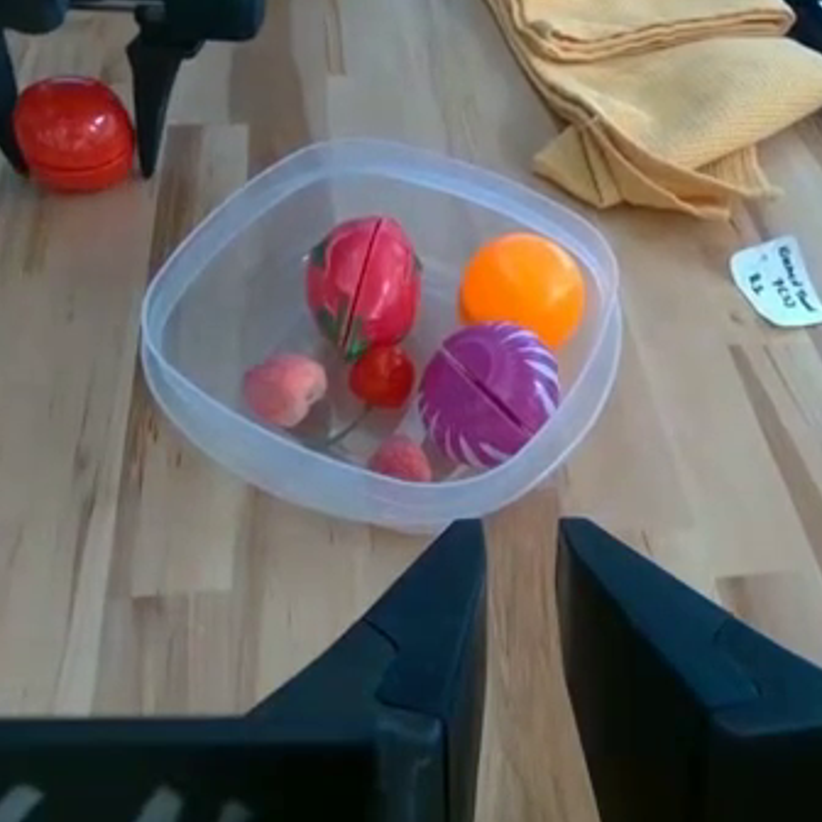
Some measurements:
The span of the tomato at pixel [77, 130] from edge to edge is 5 centimeters.
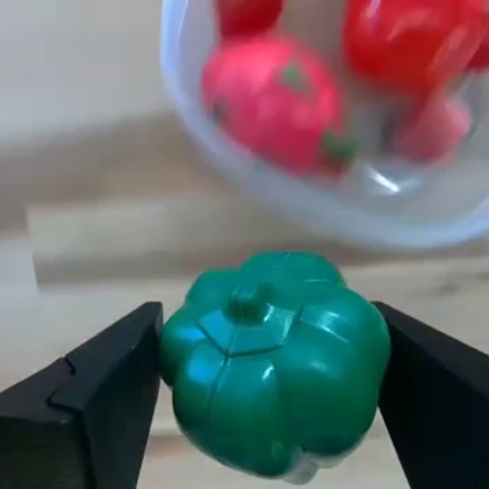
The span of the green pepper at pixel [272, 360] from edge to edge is 4 centimeters.
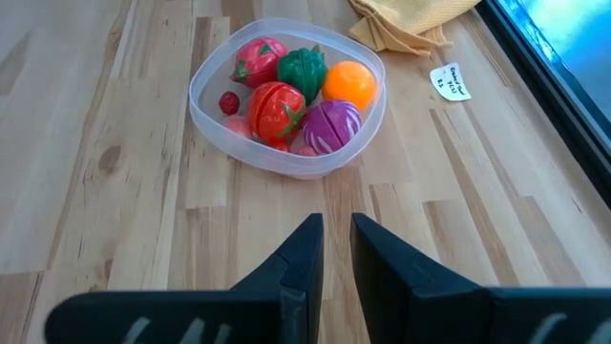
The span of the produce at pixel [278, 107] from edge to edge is 5 centimeters.
